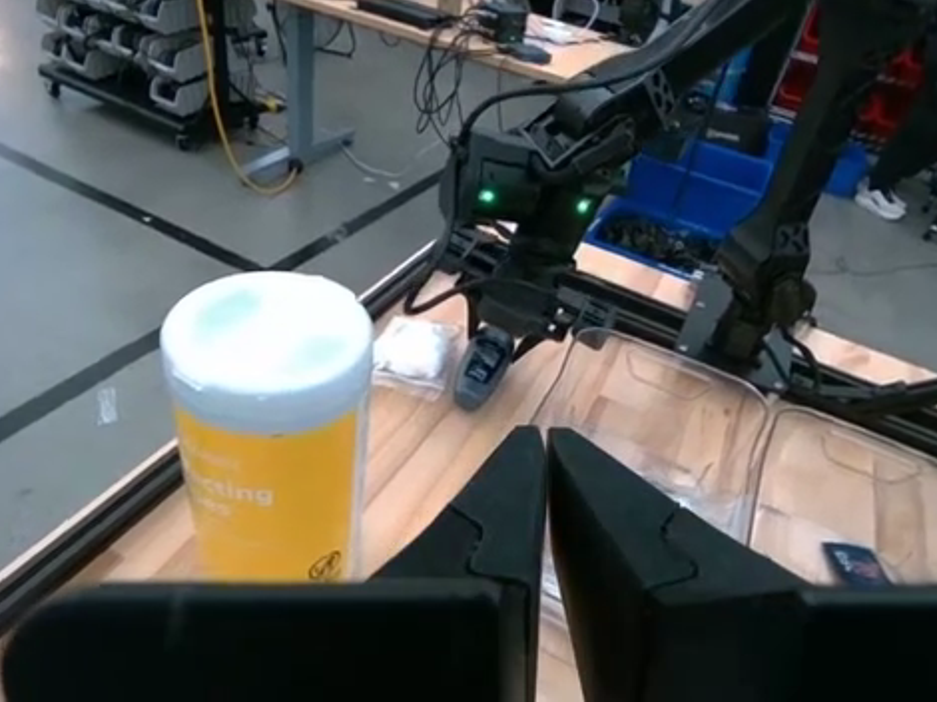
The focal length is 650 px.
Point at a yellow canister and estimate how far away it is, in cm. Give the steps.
Position in the image: (268, 332)
Endpoints: (178, 425), (365, 425)
Size in pixels = 365 - 178 = 187 px
True size ≈ 9.4 cm
Distance = focal length × true size / size in pixels = 650 × 9.4 / 187 = 32.7 cm
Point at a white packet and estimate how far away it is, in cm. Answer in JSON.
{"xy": [413, 353], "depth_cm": 65.5}
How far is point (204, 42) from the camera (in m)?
2.646
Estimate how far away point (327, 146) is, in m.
3.048
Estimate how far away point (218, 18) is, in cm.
262.3
